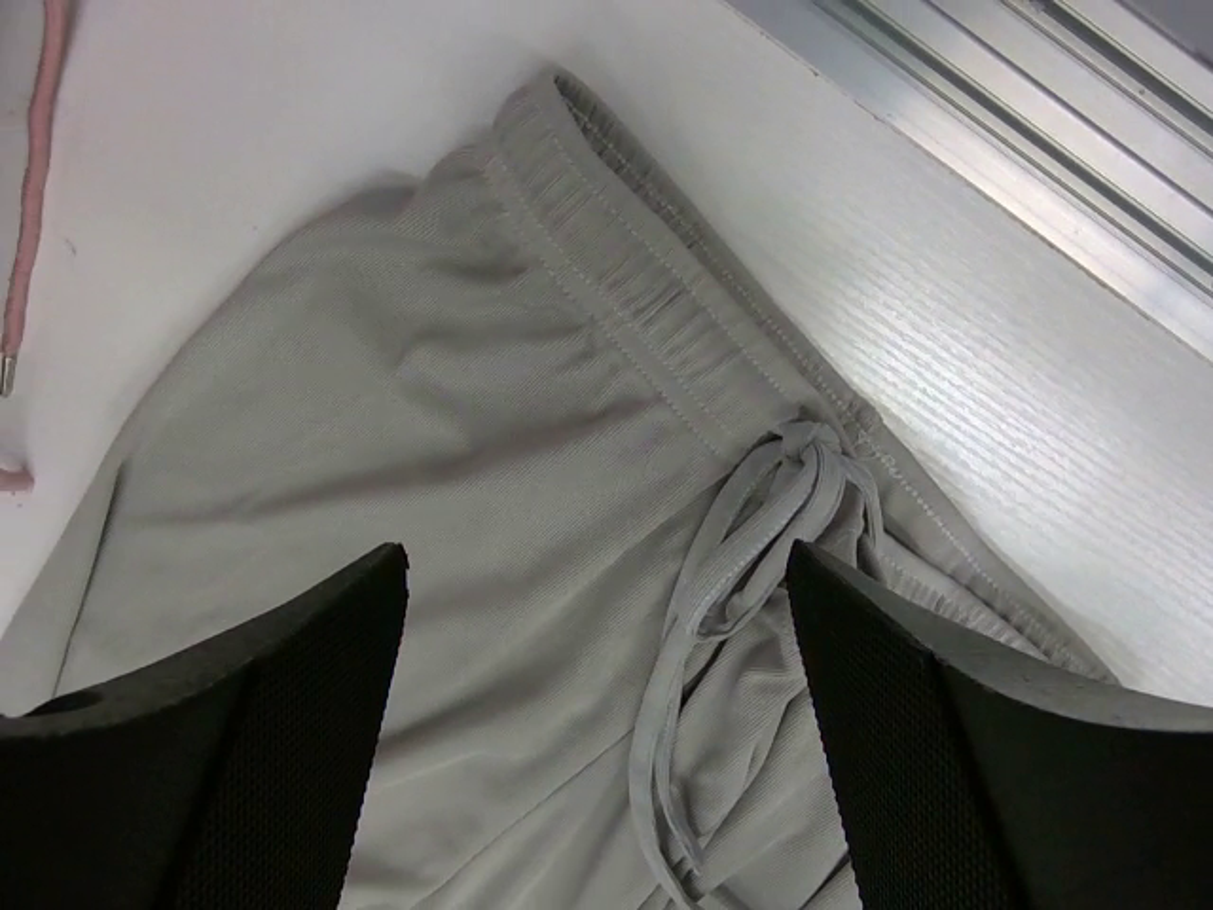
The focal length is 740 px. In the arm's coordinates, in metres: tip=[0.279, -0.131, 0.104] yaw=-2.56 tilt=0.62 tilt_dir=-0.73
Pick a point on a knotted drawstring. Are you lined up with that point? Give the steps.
Knotted drawstring: pixel (806, 459)
Going straight down, the gripper lands at: (642, 456)
Gap right in the image ≈ 0.048 m
Gap up in the image ≈ 0.003 m
Image right, in the arm's axes = (cos(yaw), sin(yaw)) = (cos(-2.56), sin(-2.56)) = (-0.836, -0.549)
Image up, in the arm's axes = (-sin(yaw), cos(yaw)) = (0.549, -0.836)
Move = gap right × image right + gap up × image up = 0.048 × (-0.836, -0.549) + 0.003 × (0.549, -0.836) = (-0.038, -0.029) m
Target = tip + move = (0.279, -0.131) + (-0.038, -0.029) = (0.241, -0.160) m
Length of the move = √((-0.038)² + (-0.029)²) = 0.048 m
Lined up (within 0.02 m)? 0.048 ≥ 0.02, so no
